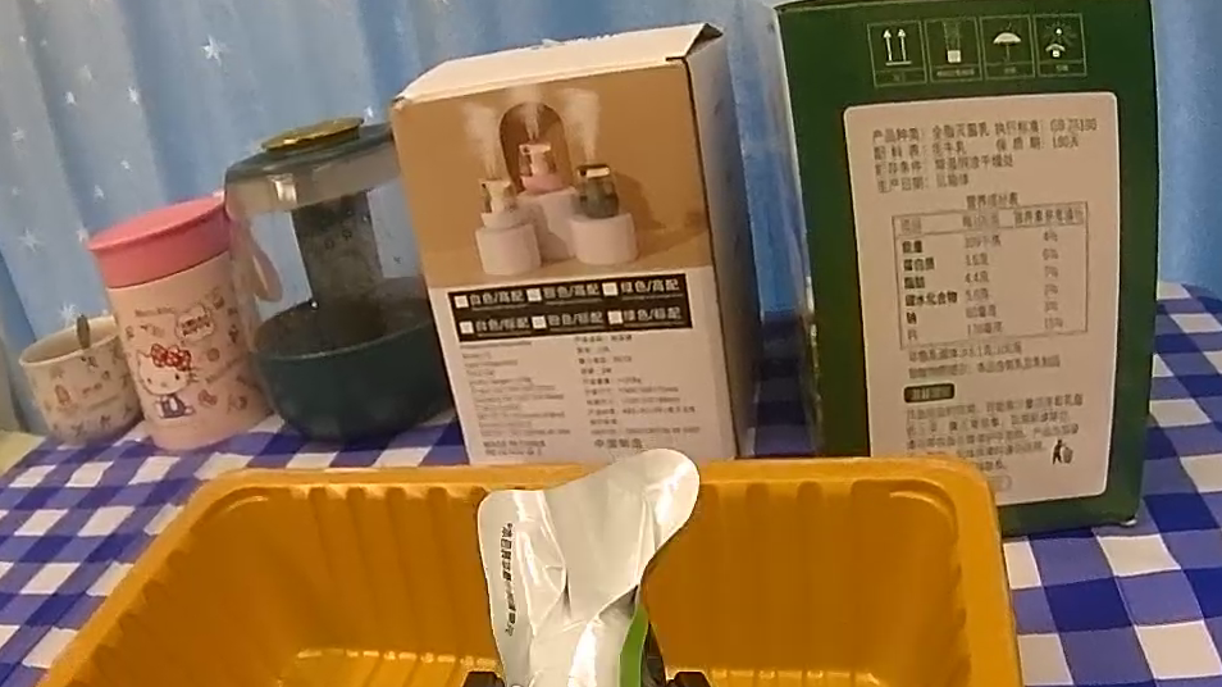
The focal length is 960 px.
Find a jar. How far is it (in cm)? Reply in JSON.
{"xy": [347, 350], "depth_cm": 48.7}
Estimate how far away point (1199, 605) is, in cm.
28.7
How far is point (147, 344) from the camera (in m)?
0.53
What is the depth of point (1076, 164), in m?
0.27
